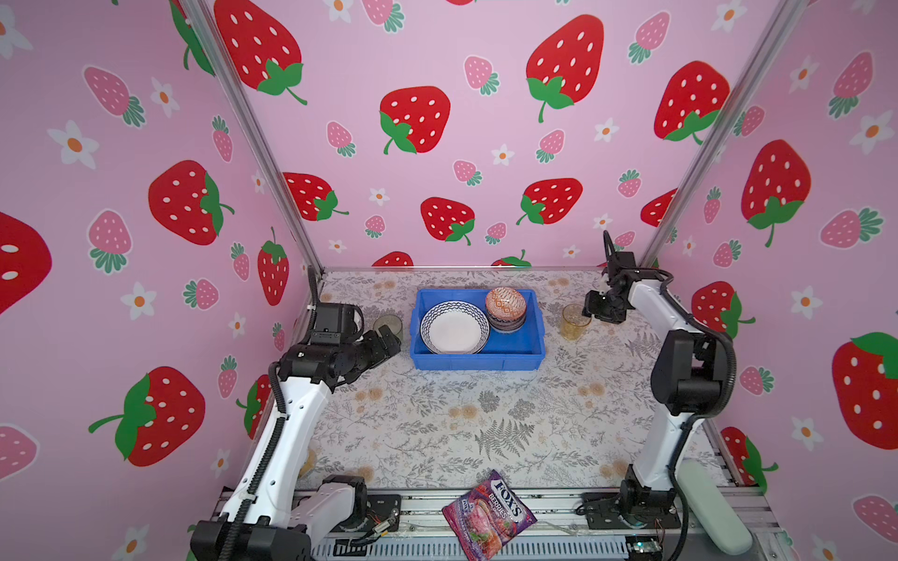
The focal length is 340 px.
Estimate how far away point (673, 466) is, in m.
0.618
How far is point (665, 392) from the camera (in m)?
0.555
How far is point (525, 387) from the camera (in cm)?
95.3
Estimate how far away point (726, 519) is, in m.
0.713
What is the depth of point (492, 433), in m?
0.871
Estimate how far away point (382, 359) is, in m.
0.675
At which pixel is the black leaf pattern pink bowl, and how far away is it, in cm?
(508, 330), 99.4 cm
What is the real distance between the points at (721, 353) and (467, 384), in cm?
59.7
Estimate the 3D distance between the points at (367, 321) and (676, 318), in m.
0.852
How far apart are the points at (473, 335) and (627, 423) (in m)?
0.474
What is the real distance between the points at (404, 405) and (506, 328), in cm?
35.3
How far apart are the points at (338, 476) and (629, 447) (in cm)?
68.5
